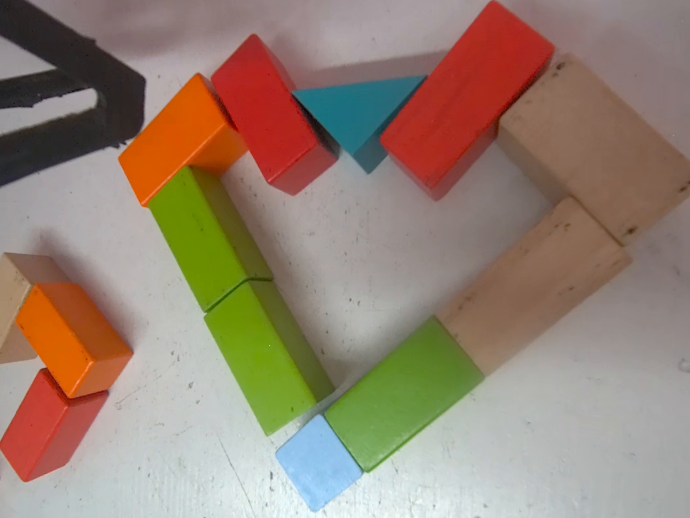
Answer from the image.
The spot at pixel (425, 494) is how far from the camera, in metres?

0.199

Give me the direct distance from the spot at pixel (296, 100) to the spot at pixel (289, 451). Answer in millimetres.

147

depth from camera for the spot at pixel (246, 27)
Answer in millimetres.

244

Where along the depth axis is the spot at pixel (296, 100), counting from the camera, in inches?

7.9

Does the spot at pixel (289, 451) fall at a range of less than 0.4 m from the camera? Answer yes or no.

Yes.

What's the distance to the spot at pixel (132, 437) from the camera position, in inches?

9.8

